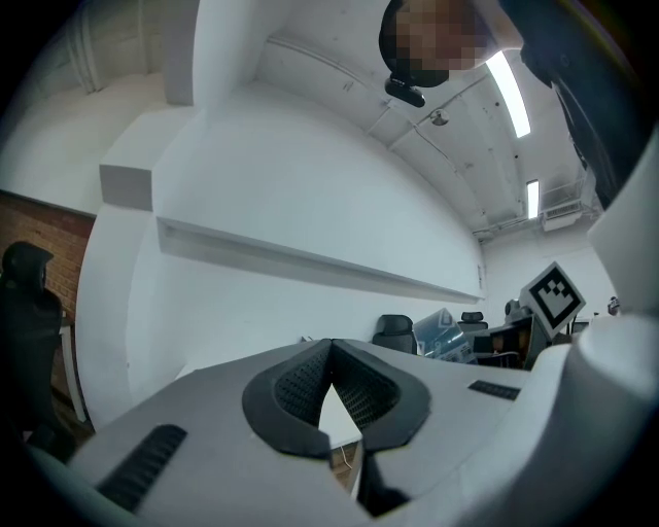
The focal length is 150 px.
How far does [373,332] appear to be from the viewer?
117.3 cm

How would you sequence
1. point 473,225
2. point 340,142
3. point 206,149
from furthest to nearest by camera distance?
point 473,225 > point 340,142 > point 206,149

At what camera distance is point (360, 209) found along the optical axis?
1159mm

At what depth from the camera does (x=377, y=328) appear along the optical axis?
120.1cm

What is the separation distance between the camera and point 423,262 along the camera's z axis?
149.8 centimetres

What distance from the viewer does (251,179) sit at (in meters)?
0.774

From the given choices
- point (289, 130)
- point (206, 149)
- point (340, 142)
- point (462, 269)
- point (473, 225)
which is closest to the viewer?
point (206, 149)

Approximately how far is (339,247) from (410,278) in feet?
2.627

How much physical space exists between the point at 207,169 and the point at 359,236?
1050 mm

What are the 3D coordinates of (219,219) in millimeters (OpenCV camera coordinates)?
(-549, -211, 660)

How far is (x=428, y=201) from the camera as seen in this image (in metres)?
1.927

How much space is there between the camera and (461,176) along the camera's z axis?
5.781 ft

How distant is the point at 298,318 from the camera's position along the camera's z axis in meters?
0.916

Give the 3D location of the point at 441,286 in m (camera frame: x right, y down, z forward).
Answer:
(1.340, 0.296, 1.645)

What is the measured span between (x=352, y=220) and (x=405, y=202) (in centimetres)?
87.1

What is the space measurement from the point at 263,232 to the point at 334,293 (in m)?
0.613

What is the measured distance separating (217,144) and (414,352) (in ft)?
7.046

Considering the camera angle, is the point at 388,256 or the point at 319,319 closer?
the point at 319,319

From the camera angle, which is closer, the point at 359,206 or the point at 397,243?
the point at 359,206

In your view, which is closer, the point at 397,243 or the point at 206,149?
the point at 206,149

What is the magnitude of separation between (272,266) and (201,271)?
0.403 metres

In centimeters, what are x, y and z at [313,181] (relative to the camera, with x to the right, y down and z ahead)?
(-11.7, -55.1, 98.4)

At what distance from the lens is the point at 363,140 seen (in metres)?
1.417
